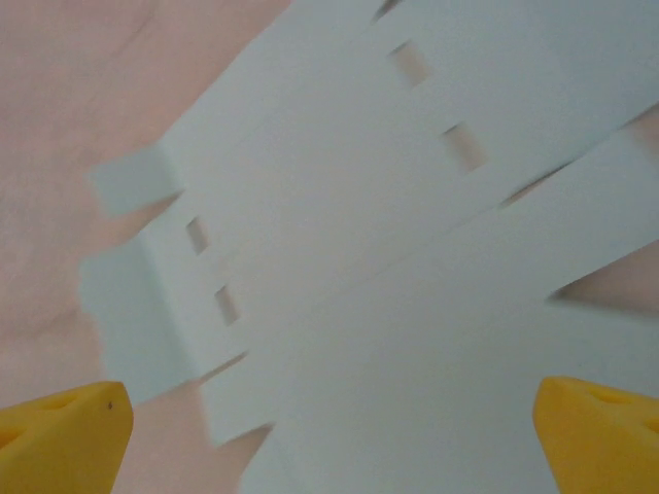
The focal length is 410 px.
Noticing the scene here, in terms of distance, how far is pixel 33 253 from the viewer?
32.2 centimetres

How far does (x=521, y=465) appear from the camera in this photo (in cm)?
15.6

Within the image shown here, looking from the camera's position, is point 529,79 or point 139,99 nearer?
point 529,79

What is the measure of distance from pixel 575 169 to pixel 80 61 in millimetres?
323

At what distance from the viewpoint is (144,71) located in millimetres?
258

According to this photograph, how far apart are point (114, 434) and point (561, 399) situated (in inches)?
3.78

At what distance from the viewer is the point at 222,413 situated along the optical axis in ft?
0.747

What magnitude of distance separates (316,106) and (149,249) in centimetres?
14.0

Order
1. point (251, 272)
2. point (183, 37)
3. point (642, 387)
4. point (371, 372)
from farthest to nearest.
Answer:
point (183, 37)
point (251, 272)
point (371, 372)
point (642, 387)

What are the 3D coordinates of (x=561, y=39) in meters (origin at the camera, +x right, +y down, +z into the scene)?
(0.088, -0.078, 0.149)

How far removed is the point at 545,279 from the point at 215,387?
0.178 m

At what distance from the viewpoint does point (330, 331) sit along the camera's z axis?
195 millimetres

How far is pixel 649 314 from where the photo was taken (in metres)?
0.137

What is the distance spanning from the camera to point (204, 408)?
0.769ft

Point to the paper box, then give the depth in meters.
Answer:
[412, 248], 0.176 meters

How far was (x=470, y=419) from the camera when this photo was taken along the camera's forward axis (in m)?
0.165

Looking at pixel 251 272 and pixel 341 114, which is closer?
pixel 341 114

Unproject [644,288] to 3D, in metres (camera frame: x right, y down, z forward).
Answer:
(0.110, 0.014, 0.138)
